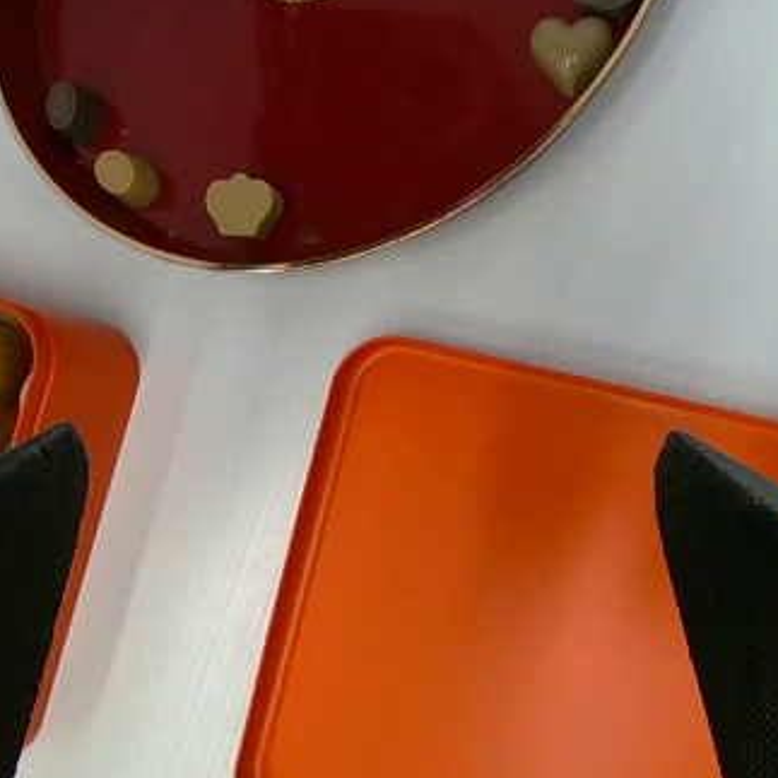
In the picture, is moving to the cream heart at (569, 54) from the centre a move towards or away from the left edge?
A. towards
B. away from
B
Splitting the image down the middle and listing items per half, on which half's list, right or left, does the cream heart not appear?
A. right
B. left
B
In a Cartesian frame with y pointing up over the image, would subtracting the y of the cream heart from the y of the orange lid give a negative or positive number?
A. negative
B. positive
A
